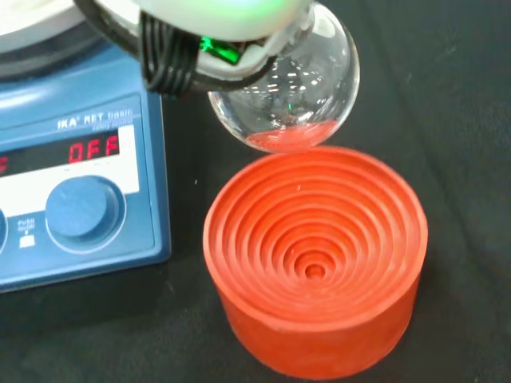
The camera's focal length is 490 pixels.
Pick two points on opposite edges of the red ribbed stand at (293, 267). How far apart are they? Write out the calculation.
True size ≈ 8.8 cm
Endpoints: (213, 280), (426, 247)
Size in pixels = √((426 − 213)² + (280 − 247)²) = 216 px
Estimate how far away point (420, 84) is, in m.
0.332
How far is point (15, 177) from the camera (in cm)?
26.6
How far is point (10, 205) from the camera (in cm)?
26.0
